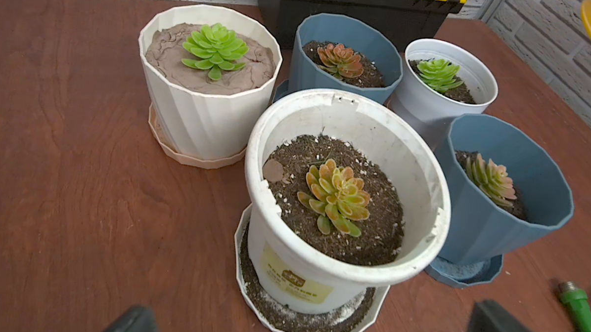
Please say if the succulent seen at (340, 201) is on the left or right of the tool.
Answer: right
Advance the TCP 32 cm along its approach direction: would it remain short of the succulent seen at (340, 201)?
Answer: no
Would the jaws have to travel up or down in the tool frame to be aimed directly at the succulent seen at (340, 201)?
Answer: down
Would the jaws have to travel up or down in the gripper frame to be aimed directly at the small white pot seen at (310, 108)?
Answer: down
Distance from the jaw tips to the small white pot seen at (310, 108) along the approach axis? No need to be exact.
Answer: approximately 22 cm
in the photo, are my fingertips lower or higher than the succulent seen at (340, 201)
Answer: lower
